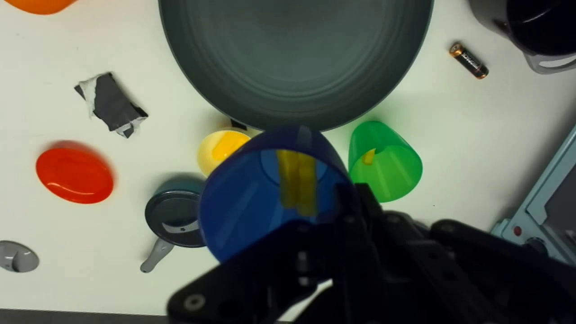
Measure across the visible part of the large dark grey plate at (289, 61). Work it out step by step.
True size ≈ 23.4 cm
Opposite edges: (179, 65), (410, 65)
Size in the image = 410 - 179 = 231 px
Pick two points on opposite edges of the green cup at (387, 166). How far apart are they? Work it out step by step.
True size ≈ 8.9 cm
Opposite edges: (351, 139), (414, 187)
Size in the image = √((414 - 351)² + (187 - 139)²) = 79 px
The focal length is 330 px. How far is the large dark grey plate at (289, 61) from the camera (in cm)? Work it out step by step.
Depth = focal length × true size / size in the image = 330 × 23.4 / 231 = 33.4 cm
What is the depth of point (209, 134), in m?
0.384
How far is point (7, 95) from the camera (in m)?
0.391
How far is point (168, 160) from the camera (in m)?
0.443
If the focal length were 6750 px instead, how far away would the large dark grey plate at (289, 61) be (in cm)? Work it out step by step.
Depth = focal length × true size / size in the image = 6750 × 23.4 / 231 = 683.8 cm
